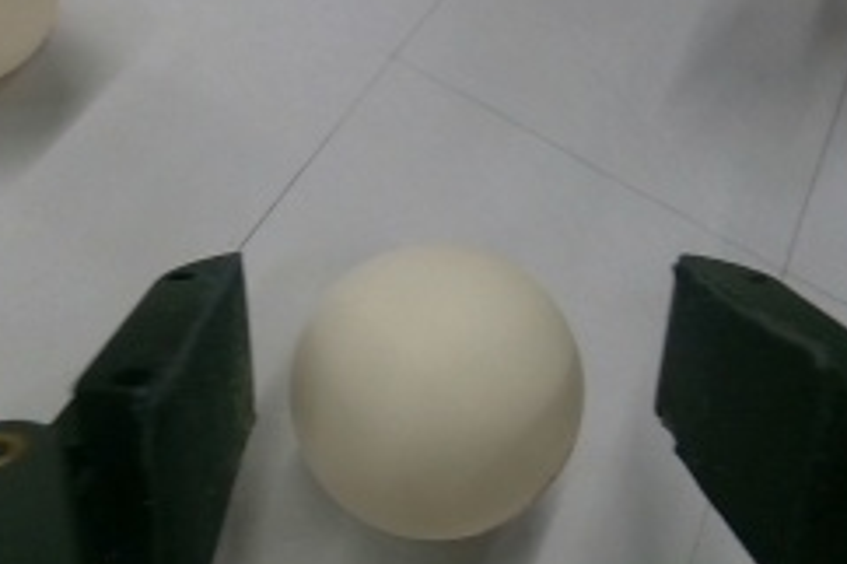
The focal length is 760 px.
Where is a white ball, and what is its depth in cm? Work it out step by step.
Position in the image: (439, 390)
Endpoints: (437, 246), (437, 537)
Span in the image = 537 - 246 = 291 px
Real span ≈ 3.7 cm
Distance from the camera = focal length * real span / span in the image = 760 * 3.7 / 291 = 9.7 cm
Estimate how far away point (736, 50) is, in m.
0.182
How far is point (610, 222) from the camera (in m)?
0.152
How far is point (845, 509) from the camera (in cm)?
7.5
